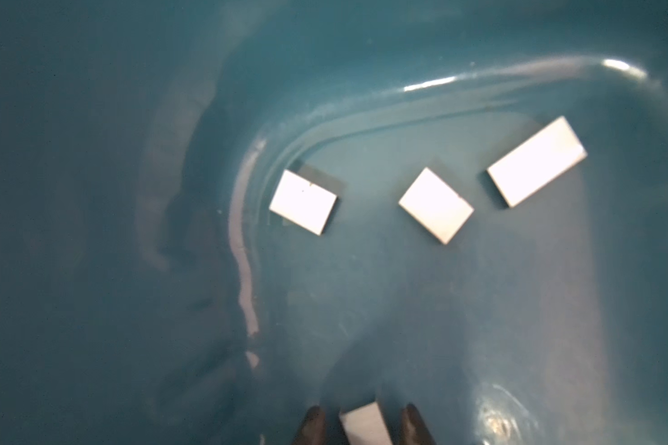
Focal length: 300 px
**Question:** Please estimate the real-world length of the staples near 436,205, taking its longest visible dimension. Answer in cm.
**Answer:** Approximately 1.8 centimetres.

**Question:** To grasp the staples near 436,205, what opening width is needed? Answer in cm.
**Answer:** Approximately 1.3 centimetres.

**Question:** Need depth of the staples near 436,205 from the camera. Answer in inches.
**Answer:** Approximately 3.4 inches.

